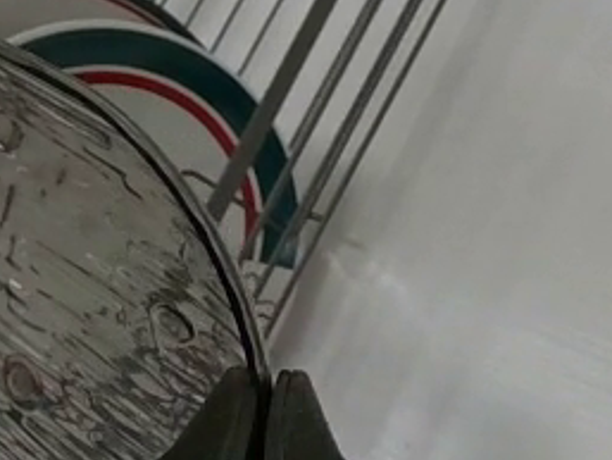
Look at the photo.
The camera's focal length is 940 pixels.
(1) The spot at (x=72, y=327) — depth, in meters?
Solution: 0.18 m
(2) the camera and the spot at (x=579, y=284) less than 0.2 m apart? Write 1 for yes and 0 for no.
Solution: 0
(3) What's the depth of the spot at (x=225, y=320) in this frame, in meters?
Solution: 0.16 m
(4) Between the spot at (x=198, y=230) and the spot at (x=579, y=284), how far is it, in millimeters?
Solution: 257 mm
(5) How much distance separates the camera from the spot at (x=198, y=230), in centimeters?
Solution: 15 cm
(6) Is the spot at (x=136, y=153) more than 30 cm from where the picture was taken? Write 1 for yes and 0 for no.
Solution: 0
